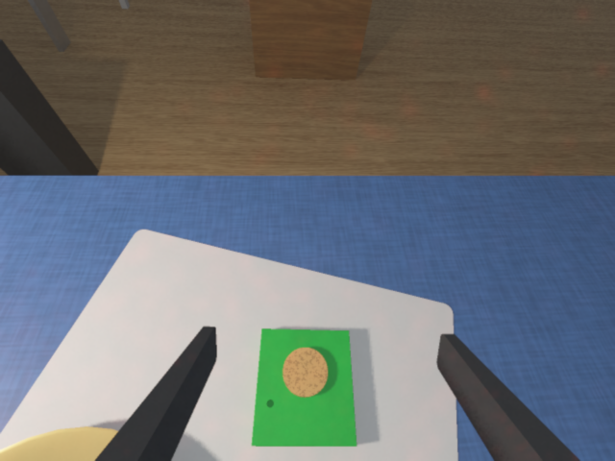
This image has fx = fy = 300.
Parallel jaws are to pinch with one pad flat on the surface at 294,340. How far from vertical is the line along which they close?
0 deg
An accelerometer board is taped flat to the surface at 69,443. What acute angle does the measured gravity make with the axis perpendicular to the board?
19 deg
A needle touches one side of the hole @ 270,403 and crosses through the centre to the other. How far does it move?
6 mm
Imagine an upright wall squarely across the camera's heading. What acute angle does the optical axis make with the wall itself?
33 deg
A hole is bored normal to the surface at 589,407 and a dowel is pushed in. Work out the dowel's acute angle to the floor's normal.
0 deg
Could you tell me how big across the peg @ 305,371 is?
43 mm
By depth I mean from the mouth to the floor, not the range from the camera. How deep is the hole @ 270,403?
7 mm
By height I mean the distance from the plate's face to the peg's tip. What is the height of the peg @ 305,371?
7 mm
